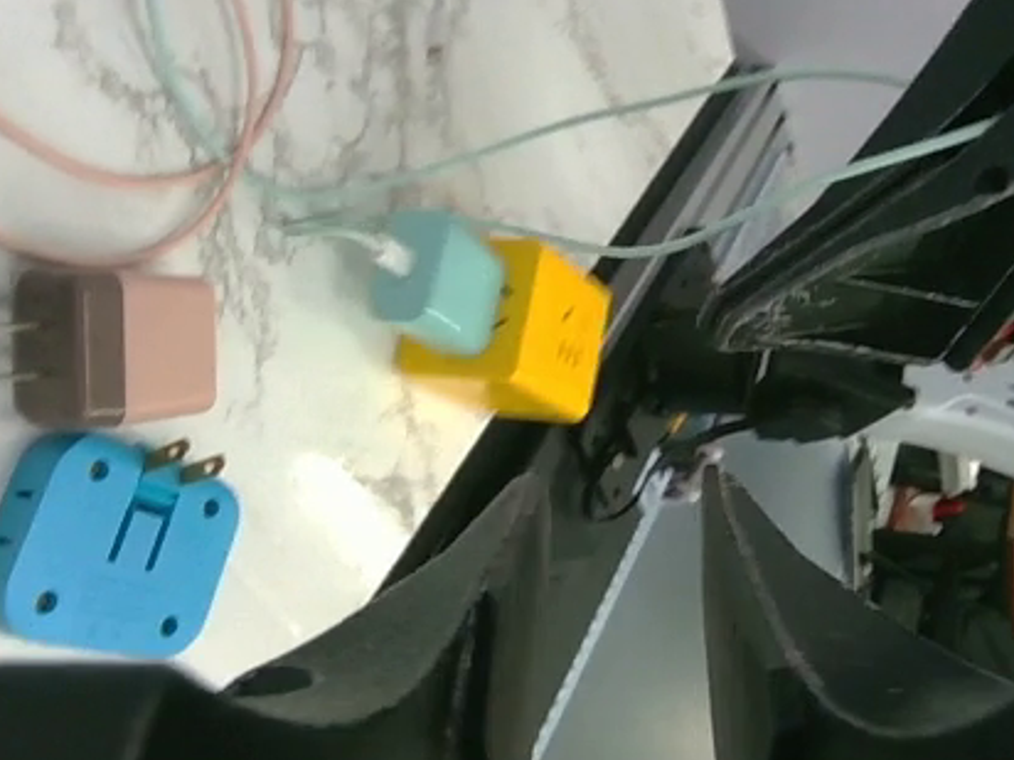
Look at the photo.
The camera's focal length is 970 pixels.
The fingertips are nineteen centimetres off the table.
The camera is twenty-six centimetres above the table.
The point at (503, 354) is five centimetres above the table.
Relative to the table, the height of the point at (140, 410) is three centimetres.
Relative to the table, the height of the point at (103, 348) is three centimetres.
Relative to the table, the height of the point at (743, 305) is seventeen centimetres.
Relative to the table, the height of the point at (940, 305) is twenty-one centimetres.
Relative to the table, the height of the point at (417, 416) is zero centimetres.
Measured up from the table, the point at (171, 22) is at zero centimetres.
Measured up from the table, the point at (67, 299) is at two centimetres.
